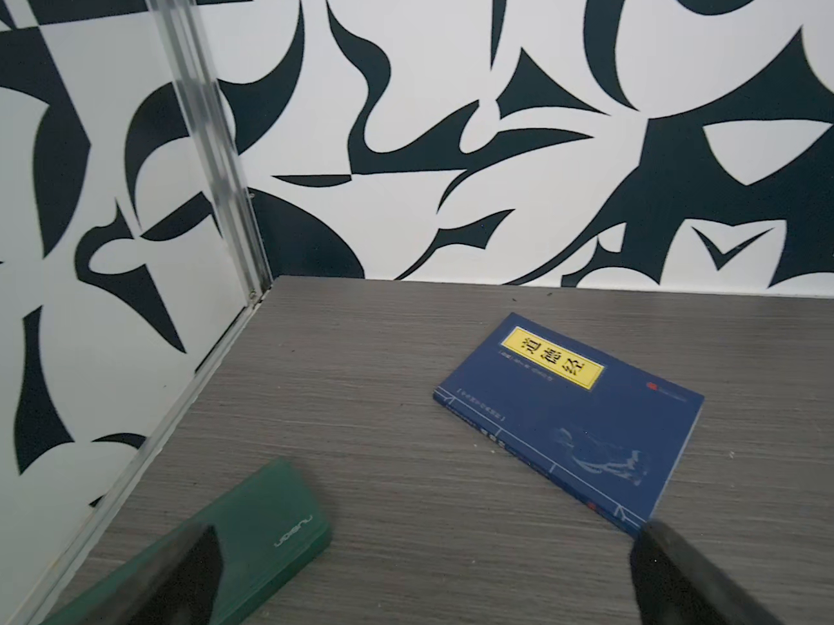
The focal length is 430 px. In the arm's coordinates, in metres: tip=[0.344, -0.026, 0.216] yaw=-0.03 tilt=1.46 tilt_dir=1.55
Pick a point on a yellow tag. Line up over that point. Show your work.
Yellow tag: at (579, 369)
Spot straight below the gripper: below the picture
Gap right in the picture ≈ 0.141 m
Gap up in the picture ≈ 0.247 m
Picture right, in the arm's axes = (cos(yaw), sin(yaw)) = (cos(-0.03), sin(-0.03)) = (1.000, -0.030)
Picture up, in the arm's axes = (-sin(yaw), cos(yaw)) = (0.030, 1.000)
Move = gap right * picture right + gap up * picture up = 0.141 * (1.000, -0.030) + 0.247 * (0.030, 1.000) = (0.148, 0.243) m
Target = tip + move = (0.344, -0.026) + (0.148, 0.243) = (0.492, 0.217) m
Distance to move = sqrt(0.148^2 + 0.243^2) = 0.285 m
Lined up before the move (within 0.02 m)? 0.285 >= 0.02, so no
